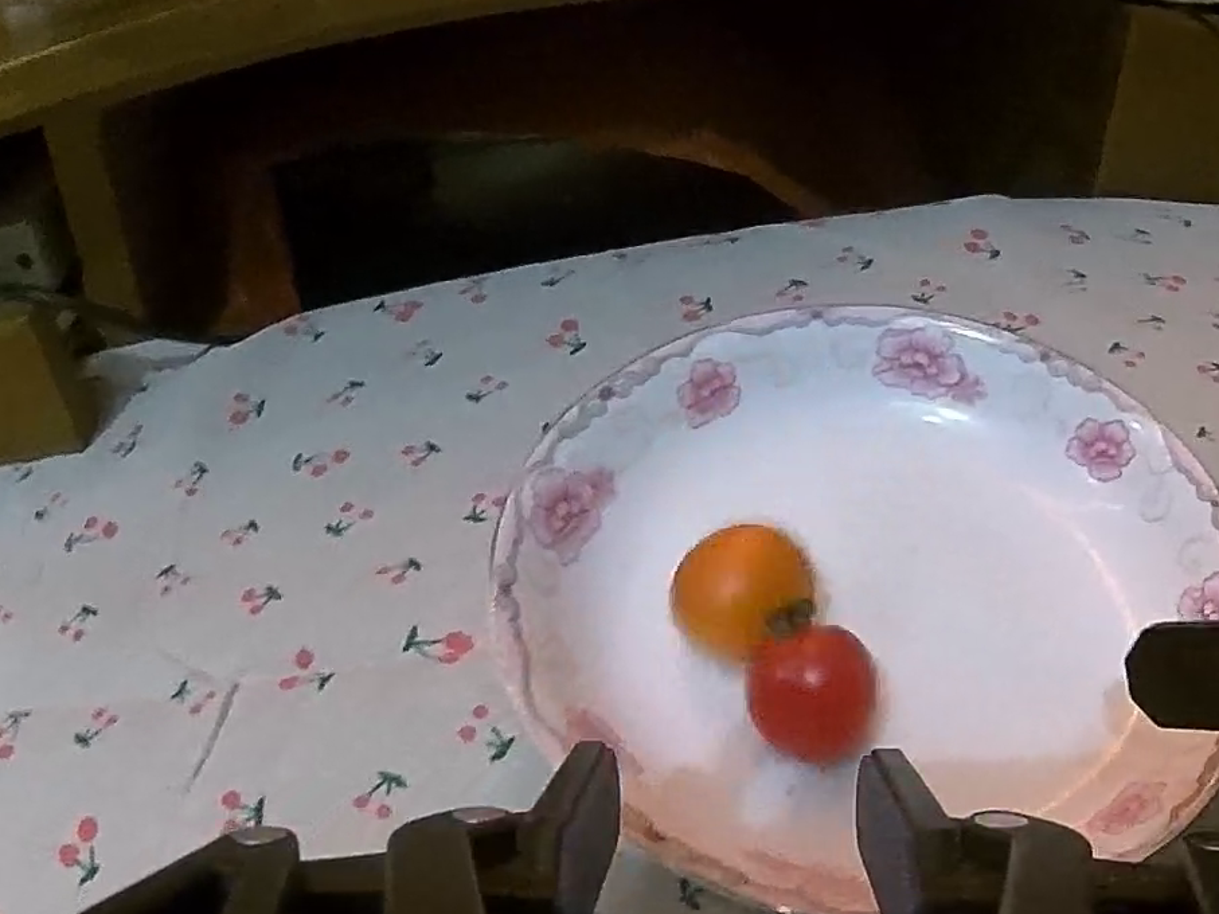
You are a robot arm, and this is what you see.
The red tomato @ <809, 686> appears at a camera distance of 21.2 cm.
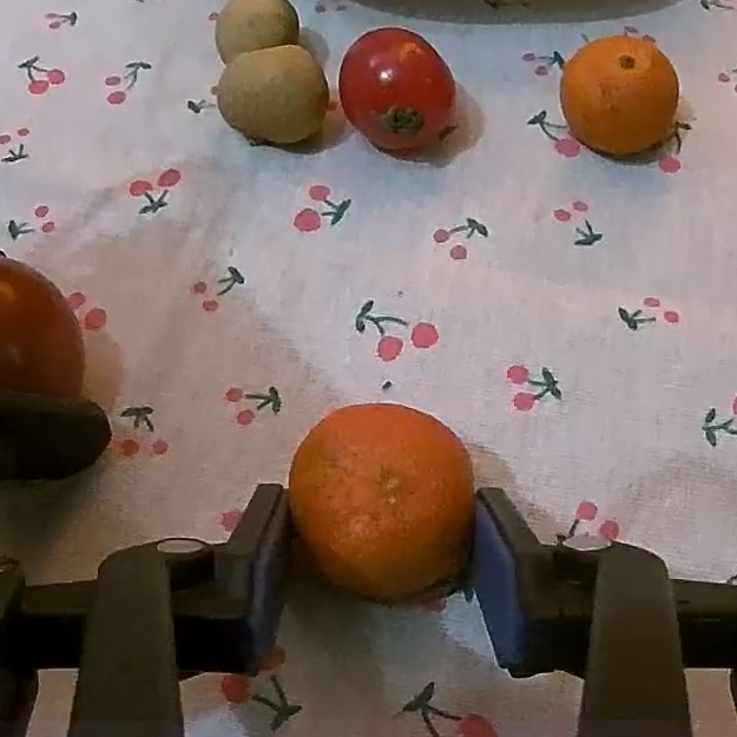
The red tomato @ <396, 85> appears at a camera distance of 21.2 cm.
